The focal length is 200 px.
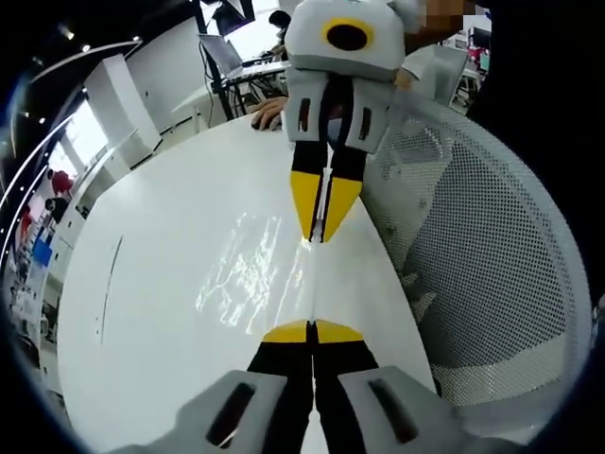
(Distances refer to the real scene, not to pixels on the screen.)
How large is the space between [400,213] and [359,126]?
166 mm

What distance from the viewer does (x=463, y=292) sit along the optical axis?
0.164 metres

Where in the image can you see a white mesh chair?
[482,265]

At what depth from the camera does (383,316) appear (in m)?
0.196

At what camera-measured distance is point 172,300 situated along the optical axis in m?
0.246

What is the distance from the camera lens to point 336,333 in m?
0.091

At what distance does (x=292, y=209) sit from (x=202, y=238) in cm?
16.3

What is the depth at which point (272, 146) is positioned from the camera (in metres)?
0.444

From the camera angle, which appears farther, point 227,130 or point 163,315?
point 227,130

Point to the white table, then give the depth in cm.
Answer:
(161,284), 26.6 cm

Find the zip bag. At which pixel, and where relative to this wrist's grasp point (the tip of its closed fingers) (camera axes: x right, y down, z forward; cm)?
(248,274), offset (-7.8, 1.3, 13.2)

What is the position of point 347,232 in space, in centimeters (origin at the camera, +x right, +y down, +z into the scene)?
(5.4, 0.6, 26.9)

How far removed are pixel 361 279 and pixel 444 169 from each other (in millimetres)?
165

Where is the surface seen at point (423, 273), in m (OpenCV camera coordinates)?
(0.149, 0.060, 0.223)

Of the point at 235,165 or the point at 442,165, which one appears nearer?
the point at 442,165

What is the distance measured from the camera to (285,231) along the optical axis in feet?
0.946

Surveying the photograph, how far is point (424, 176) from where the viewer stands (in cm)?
21.4

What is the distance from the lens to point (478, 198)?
0.152 meters

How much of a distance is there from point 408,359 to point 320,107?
0.250 meters

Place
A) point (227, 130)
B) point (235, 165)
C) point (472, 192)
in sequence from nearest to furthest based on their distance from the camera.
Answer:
point (472, 192) < point (235, 165) < point (227, 130)
